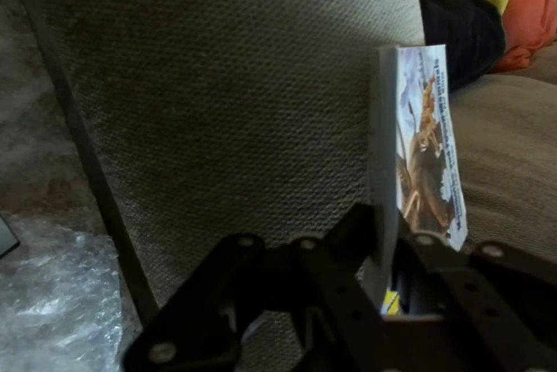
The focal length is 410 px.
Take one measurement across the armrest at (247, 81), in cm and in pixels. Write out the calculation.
Real size ≈ 23.6 cm
Edges: (76, 145), (420, 17)
Size in the image = √((420 - 76)² + (145 - 17)²) = 367 px
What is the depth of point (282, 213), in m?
0.209
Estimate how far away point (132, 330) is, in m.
0.281
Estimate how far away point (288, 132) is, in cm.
20.0
